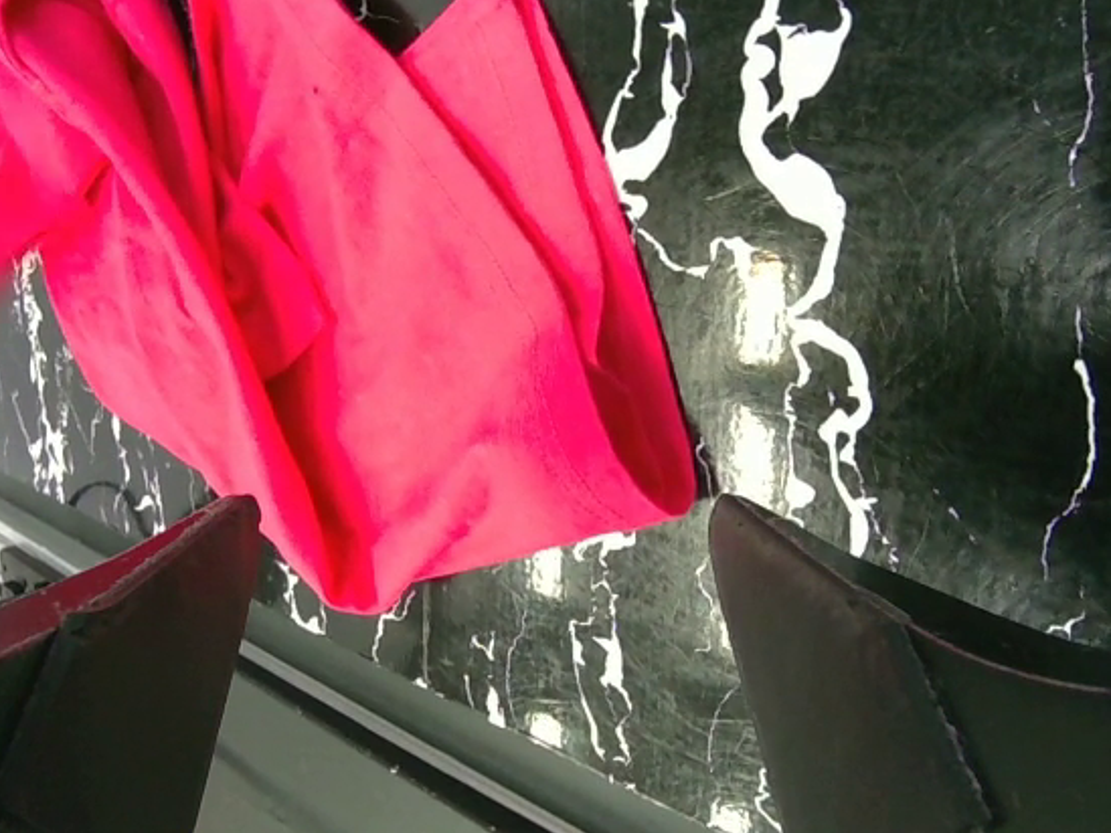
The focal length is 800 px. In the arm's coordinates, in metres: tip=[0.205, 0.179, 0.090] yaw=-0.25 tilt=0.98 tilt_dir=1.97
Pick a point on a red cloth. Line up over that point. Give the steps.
Red cloth: at (343, 267)
Going straight down, the gripper lands at: (683, 454)
Offset right in the picture: about -0.126 m
Offset up in the picture: about 0.050 m
Picture right, in the arm's axes = (cos(yaw), sin(yaw)) = (cos(-0.25), sin(-0.25)) = (0.969, -0.247)
Picture up, in the arm's axes = (-sin(yaw), cos(yaw)) = (0.247, 0.969)
Move = offset right * picture right + offset up * picture up = -0.126 * (0.969, -0.247) + 0.050 * (0.247, 0.969) = (-0.110, 0.080) m
Goal = tip + move = (0.205, 0.179) + (-0.110, 0.080) = (0.095, 0.259) m
Length of the move = sqrt((-0.110)^2 + 0.080^2) = 0.136 m
Lined up before moving (within 0.02 m)? 0.136 >= 0.02, so no
